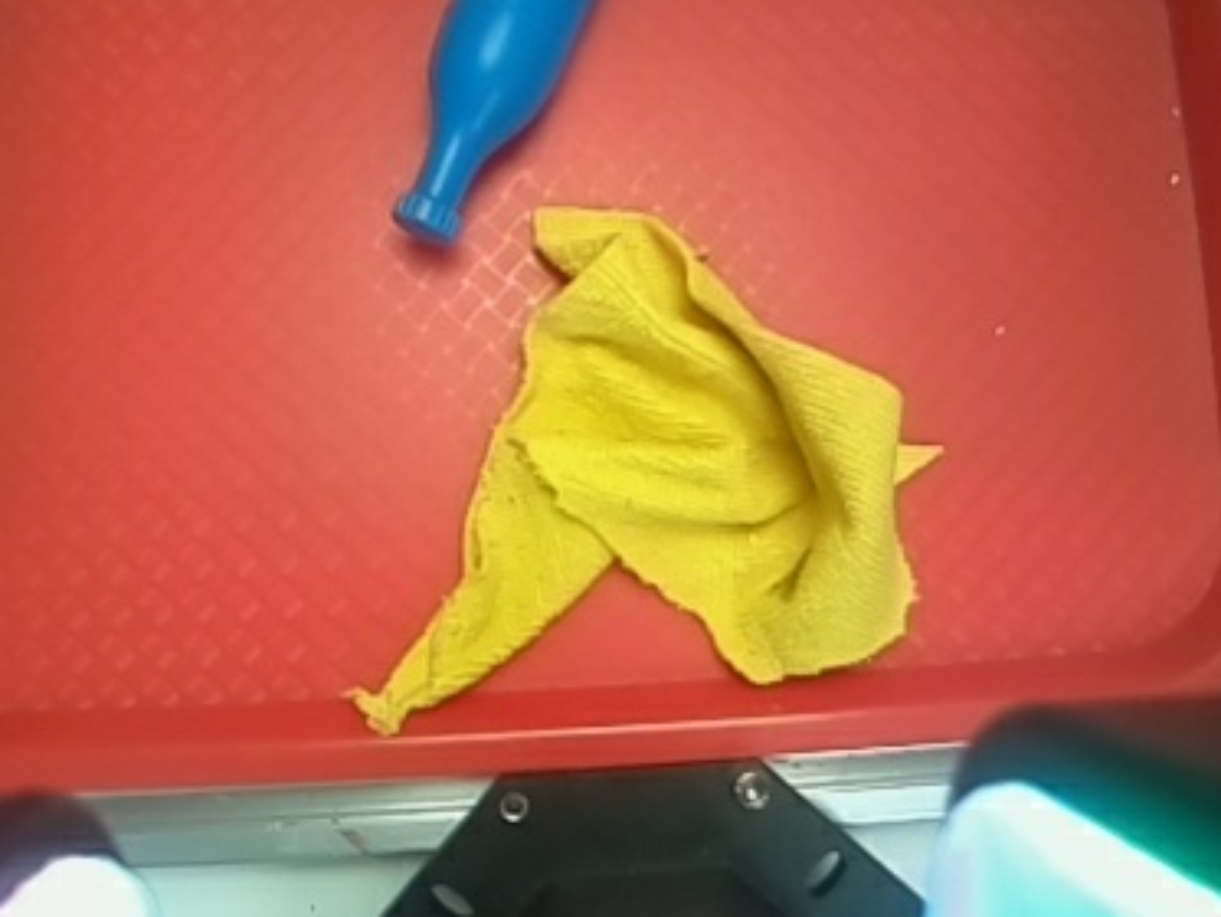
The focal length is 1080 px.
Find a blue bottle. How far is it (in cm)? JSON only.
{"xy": [518, 21], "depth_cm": 27.4}
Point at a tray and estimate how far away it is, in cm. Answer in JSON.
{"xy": [158, 702], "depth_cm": 28.6}
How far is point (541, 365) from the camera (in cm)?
27.9
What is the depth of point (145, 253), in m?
0.293
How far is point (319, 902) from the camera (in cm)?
28.9
